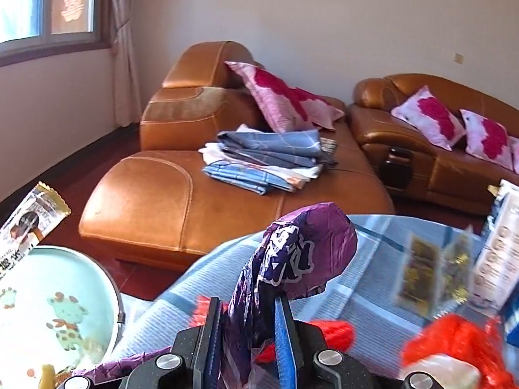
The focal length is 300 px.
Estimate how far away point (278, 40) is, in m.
2.122
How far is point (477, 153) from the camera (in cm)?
161.6
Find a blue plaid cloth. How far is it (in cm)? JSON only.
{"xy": [260, 181], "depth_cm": 87.0}
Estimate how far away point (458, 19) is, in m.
1.647
